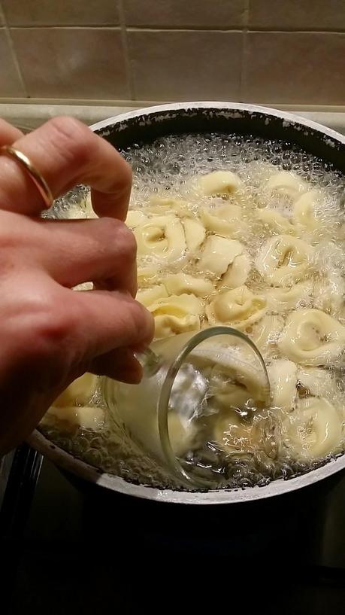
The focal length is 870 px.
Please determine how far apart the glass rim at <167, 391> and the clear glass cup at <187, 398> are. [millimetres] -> About 43 mm.
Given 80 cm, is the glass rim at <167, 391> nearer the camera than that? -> Yes.
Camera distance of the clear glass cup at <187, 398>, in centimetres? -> About 39.7 cm.
